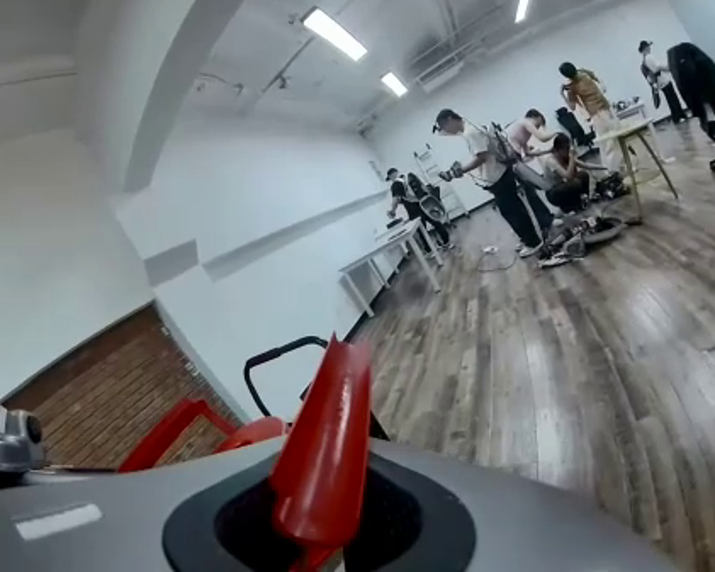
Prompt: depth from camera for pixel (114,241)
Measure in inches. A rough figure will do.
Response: ~47 in

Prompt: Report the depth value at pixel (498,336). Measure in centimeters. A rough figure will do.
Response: ~150 cm

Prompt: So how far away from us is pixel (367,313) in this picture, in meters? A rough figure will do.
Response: ~3.15 m

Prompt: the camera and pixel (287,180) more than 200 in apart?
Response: no

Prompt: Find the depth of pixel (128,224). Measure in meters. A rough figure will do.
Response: ~1.16 m

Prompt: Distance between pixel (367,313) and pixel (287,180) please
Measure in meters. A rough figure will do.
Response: ~1.89 m

